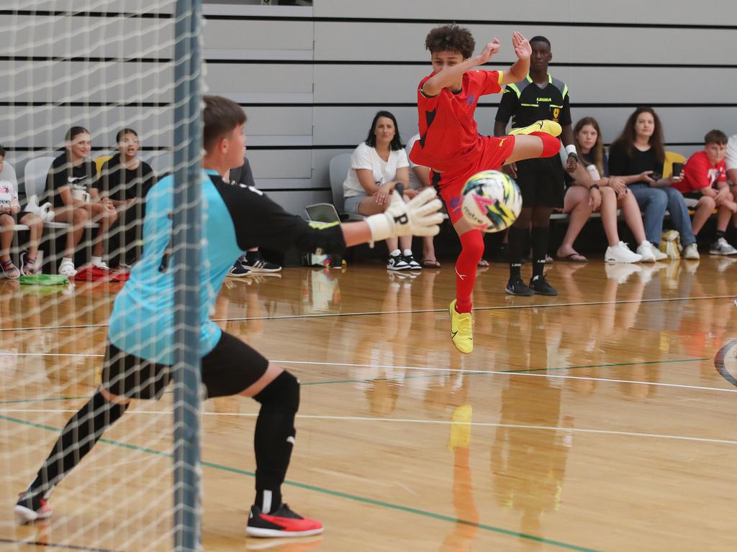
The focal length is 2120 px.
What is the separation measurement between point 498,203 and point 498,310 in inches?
315

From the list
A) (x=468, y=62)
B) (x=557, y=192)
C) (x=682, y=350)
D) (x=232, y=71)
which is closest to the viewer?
(x=468, y=62)

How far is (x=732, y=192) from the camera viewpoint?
2227 centimetres

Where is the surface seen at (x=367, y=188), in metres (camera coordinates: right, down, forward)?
(-0.01, -0.79, 19.17)

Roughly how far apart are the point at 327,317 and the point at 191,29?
9103mm

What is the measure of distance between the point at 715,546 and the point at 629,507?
2.31 feet

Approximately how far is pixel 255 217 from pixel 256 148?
14.1m

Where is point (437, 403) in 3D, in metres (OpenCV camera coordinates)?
(0.32, 0.58, 9.62)

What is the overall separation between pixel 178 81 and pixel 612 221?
1597 centimetres

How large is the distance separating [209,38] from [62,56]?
2.42m

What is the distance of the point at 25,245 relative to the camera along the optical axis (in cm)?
1695

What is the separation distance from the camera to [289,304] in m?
15.1

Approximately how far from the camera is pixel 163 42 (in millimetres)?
17039

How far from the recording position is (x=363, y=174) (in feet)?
62.9

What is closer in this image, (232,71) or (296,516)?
(296,516)

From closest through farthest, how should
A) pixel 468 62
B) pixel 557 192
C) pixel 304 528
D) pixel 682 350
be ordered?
1. pixel 304 528
2. pixel 468 62
3. pixel 682 350
4. pixel 557 192

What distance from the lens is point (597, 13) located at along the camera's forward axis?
22.4 metres

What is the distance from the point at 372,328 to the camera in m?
13.3

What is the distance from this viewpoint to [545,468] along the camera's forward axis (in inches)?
305

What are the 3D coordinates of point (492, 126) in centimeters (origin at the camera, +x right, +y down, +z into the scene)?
(127, -153, 2166)

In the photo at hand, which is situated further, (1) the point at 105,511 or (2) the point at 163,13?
(2) the point at 163,13

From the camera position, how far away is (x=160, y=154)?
17423 mm

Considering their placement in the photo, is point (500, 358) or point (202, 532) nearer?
point (202, 532)
